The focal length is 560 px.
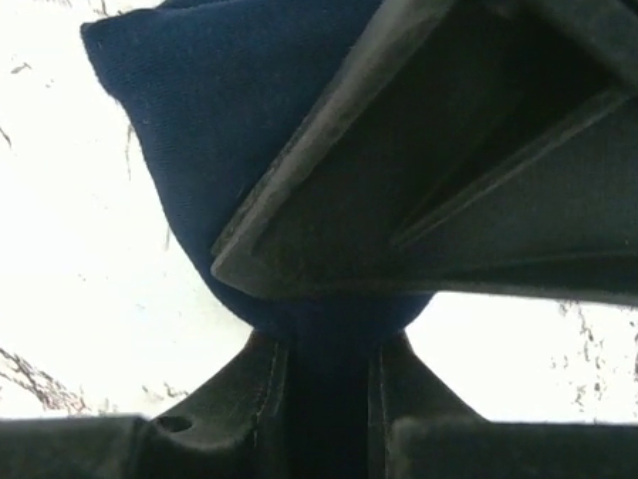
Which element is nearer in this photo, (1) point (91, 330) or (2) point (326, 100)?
(2) point (326, 100)

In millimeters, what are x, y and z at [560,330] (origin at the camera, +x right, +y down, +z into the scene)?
(73, 27, 163)

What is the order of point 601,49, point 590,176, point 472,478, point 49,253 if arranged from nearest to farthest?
point 472,478, point 601,49, point 590,176, point 49,253

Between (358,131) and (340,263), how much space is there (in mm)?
28

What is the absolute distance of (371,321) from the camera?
107 millimetres

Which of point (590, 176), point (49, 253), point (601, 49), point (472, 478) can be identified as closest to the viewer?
point (472, 478)

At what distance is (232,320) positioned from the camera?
0.16 meters

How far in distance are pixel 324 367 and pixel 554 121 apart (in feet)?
0.19

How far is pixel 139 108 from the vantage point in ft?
0.32

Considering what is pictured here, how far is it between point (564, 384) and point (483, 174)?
12.3 cm

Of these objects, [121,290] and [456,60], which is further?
[121,290]

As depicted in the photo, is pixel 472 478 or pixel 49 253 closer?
pixel 472 478

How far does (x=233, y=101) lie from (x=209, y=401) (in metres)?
0.05

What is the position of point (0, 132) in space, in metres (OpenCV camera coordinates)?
(-0.074, -0.025, 0.135)

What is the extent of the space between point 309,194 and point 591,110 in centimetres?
4.1

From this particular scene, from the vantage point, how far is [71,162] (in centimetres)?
13.8

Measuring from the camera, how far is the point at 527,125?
70 mm

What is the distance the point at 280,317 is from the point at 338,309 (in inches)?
0.45

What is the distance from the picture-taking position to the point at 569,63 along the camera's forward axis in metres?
0.07

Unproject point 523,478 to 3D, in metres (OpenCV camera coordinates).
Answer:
(0.012, 0.014, 0.031)

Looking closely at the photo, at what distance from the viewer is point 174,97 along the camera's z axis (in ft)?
0.31

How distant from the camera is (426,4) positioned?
57mm

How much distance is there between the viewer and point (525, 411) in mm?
173
